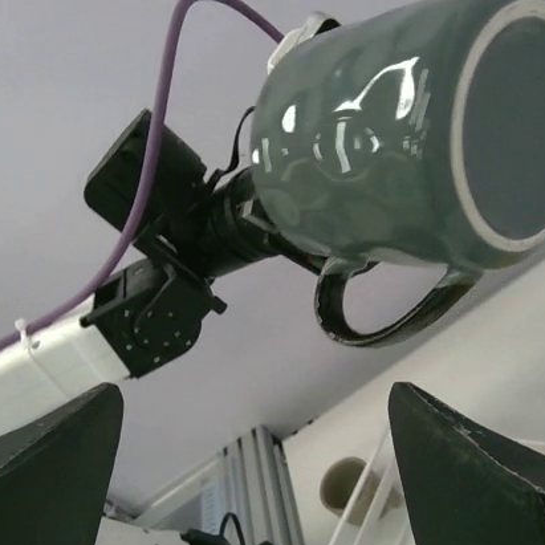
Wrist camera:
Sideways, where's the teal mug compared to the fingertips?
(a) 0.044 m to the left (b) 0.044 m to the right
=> b
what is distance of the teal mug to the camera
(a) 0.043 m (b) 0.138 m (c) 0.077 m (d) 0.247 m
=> b
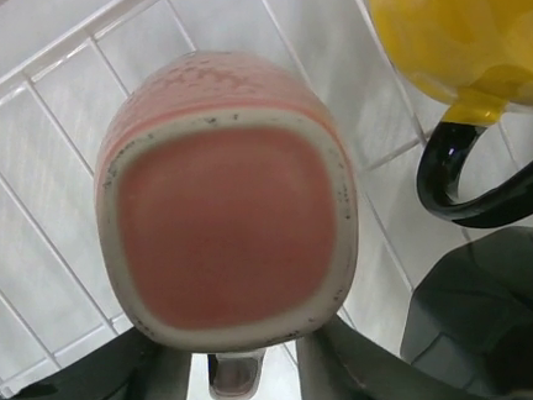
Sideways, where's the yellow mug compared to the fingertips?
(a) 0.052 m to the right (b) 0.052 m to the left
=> a
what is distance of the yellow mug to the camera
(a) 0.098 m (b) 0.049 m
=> a
